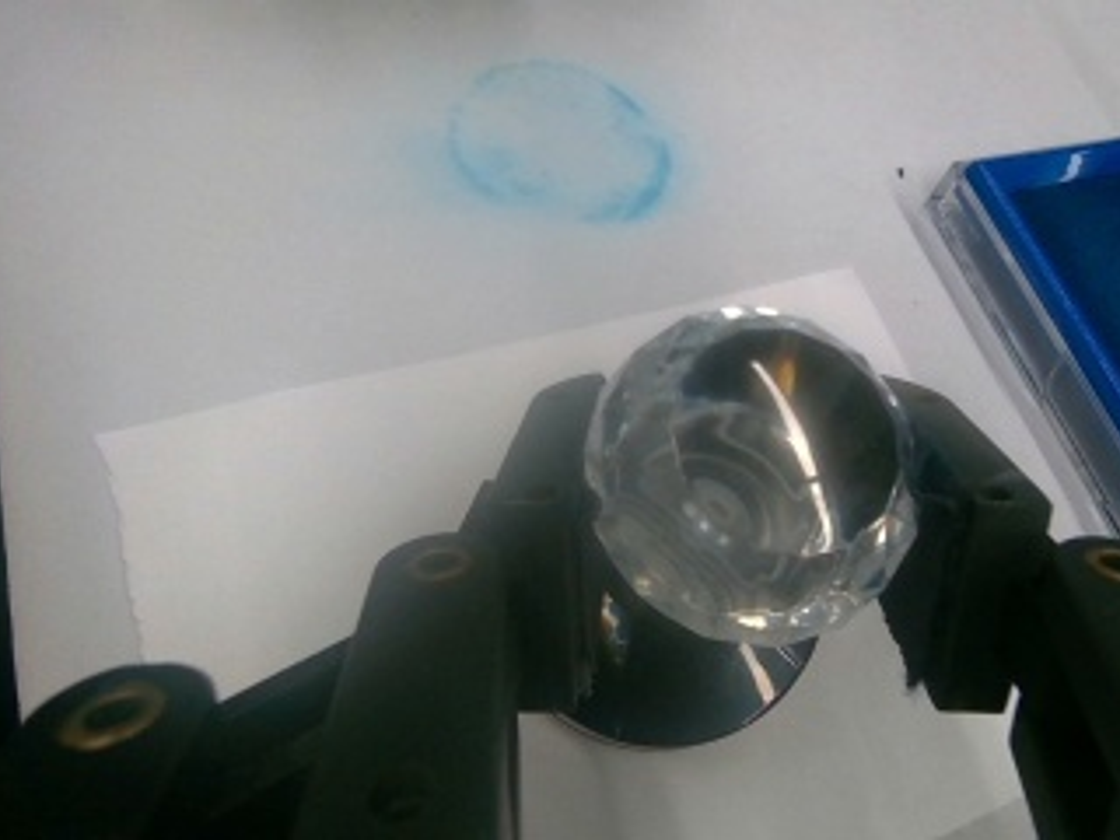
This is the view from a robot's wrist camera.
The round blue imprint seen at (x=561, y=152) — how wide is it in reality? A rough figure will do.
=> 5 cm.
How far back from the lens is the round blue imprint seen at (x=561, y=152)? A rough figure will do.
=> 17 cm.
